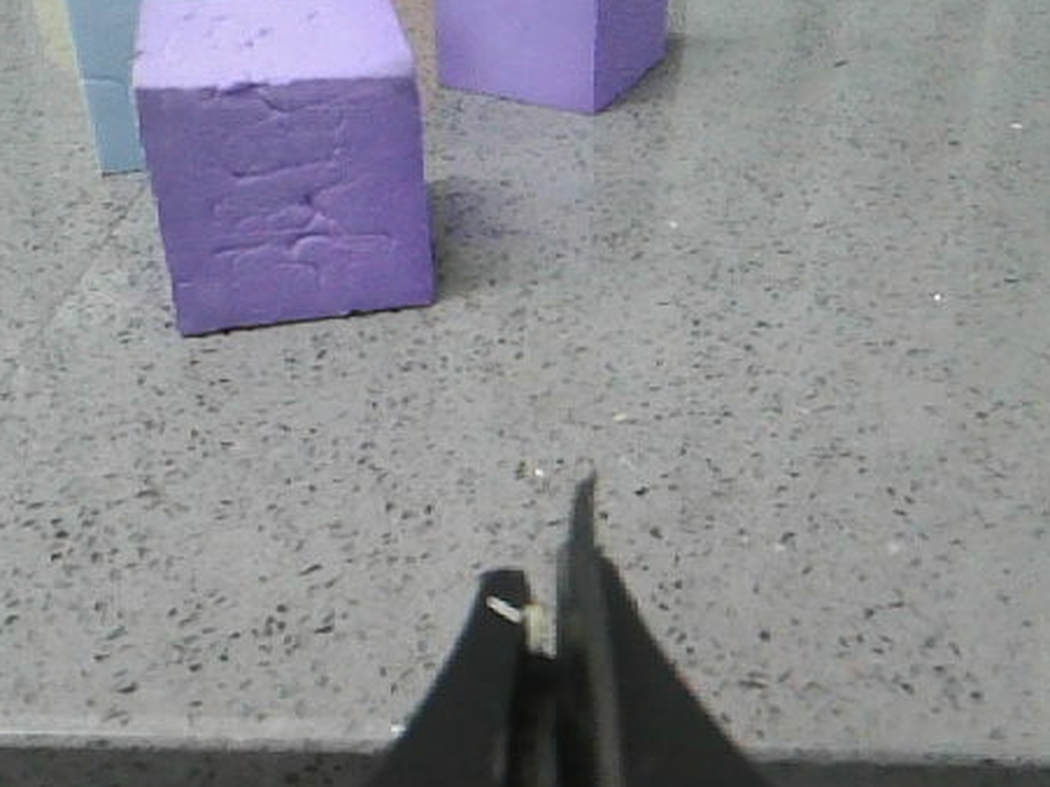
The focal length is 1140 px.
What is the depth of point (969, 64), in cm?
40.6
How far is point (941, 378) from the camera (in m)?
0.25
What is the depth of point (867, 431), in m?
0.23
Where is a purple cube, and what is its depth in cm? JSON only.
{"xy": [282, 126], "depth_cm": 24.2}
